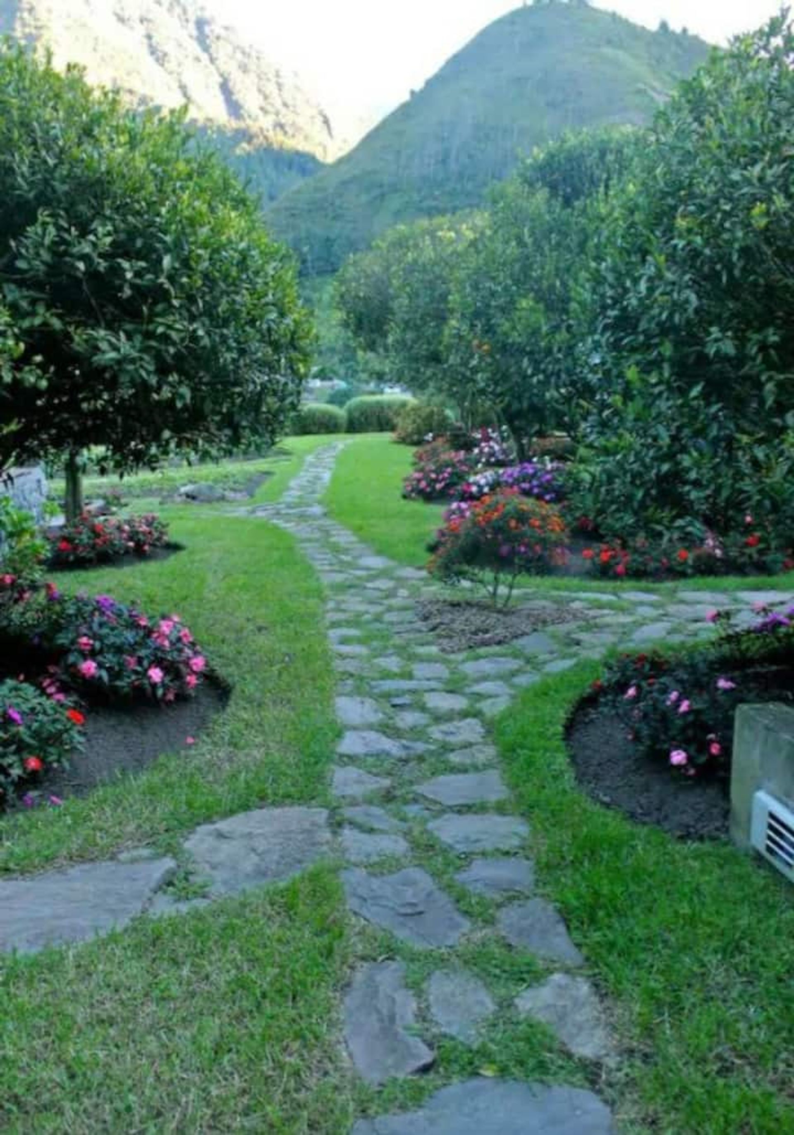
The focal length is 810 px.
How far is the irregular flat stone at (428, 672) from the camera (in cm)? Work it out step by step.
Opposite edges: (412, 671), (449, 671)
True size ≈ 24.5 cm
Size in the image = 449 - 412 = 37 px
Distance from the camera = focal length · true size / size in the image = 810 · 24.5 / 37 = 536.4 cm
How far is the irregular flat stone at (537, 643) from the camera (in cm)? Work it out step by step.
Opposite edges: (510, 645), (558, 645)
True size ≈ 34.8 cm
Size in the image = 558 - 510 = 48 px
Distance from the camera = focal length · true size / size in the image = 810 · 34.8 / 48 = 587.2 cm
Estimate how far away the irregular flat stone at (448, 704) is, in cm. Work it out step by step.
Opposite edges: (424, 702), (468, 702)
True size ≈ 26.3 cm
Size in the image = 468 - 424 = 44 px
Distance from the camera = focal length · true size / size in the image = 810 · 26.3 / 44 = 484.2 cm
